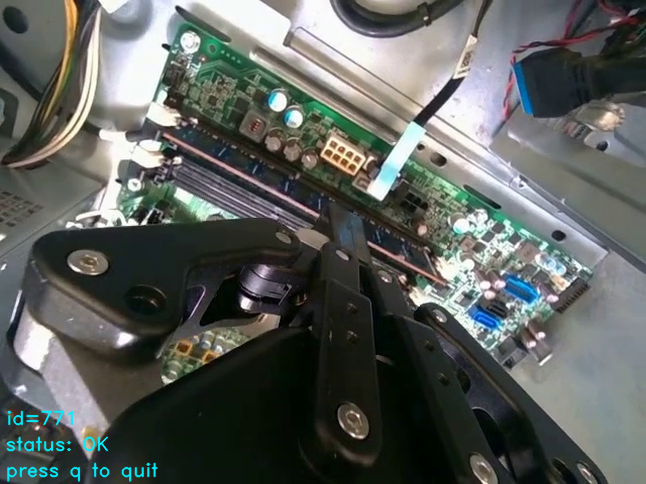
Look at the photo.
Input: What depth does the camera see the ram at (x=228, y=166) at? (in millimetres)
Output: 161mm
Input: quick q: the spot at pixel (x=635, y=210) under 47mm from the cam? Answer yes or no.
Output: no
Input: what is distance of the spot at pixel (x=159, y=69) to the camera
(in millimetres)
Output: 180mm
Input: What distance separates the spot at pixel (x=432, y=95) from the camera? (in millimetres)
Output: 189mm
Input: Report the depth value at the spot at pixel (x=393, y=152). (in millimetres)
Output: 172mm
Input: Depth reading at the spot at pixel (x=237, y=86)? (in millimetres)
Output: 174mm
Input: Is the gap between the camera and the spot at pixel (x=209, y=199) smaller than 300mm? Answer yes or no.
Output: yes
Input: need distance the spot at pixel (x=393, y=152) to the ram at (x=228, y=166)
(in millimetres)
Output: 70mm
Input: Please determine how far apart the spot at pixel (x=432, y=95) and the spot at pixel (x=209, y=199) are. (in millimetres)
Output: 118mm
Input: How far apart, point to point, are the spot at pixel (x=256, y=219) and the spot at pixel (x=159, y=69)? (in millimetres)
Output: 111mm
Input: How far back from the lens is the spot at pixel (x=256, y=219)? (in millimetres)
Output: 115mm
